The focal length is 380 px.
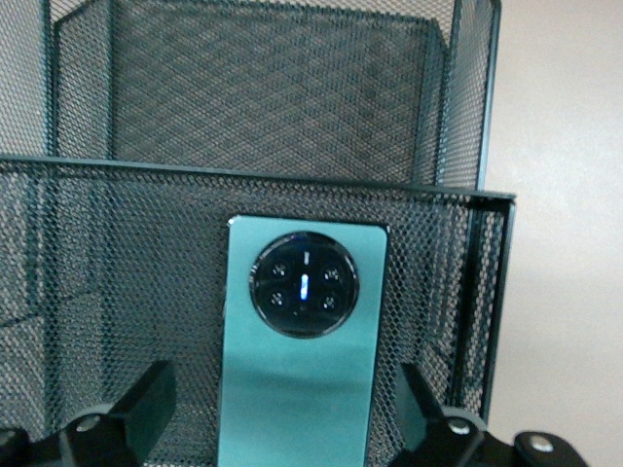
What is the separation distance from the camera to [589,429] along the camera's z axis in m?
0.318

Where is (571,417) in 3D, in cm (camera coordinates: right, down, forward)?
(21.9, 15.5, 31.7)

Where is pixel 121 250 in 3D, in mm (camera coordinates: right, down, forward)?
(-152, 12, 295)

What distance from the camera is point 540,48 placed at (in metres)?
0.287

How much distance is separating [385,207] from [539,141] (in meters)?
0.192

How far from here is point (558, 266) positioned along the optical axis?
0.304 m

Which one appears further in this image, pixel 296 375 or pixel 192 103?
pixel 192 103

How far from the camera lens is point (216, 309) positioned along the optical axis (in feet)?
0.984

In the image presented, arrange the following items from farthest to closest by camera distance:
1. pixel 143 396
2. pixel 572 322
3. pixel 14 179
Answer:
pixel 572 322, pixel 14 179, pixel 143 396

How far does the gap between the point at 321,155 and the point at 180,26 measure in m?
0.144

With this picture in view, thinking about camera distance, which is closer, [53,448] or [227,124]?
[53,448]

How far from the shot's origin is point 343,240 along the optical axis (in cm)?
16.1

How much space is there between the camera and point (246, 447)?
0.562ft

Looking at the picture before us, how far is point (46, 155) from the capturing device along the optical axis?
0.227 meters

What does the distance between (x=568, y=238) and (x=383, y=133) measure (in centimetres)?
17.4

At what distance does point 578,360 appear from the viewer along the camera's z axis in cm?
31.2

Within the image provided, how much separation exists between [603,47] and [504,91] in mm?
81

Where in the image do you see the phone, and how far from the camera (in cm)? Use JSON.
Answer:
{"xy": [297, 341], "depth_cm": 16.5}
